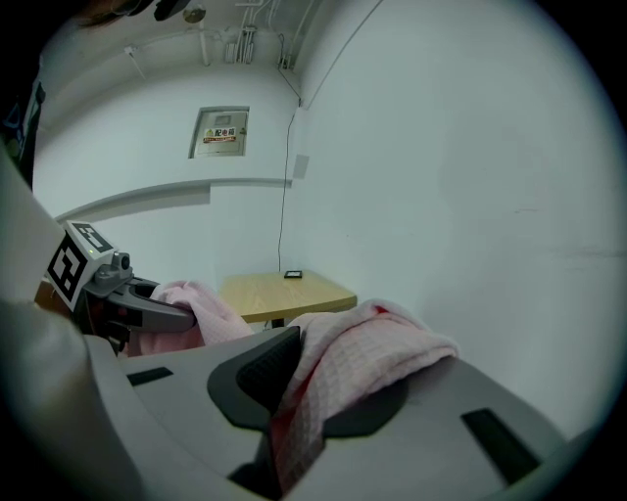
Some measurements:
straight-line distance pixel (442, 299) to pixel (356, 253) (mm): 408
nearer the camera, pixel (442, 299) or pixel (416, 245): pixel (442, 299)
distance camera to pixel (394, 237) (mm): 472
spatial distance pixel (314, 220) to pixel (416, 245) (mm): 725
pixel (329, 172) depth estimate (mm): 816
